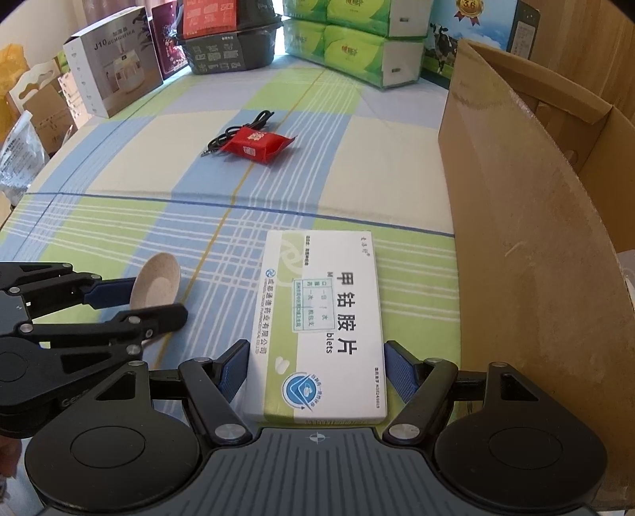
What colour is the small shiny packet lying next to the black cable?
Red
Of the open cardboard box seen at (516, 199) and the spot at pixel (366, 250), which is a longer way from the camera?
The spot at pixel (366, 250)
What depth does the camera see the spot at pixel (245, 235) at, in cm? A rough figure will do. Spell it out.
Twenty-three centimetres
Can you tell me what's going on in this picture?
A black robotic gripper is positioned around a white and green box on a plaid-covered table, with packaged goods, a wooden spoon and a cardboard box around it.
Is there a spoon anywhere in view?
Yes, a light wooden spoon is visible near the gripper on the left.
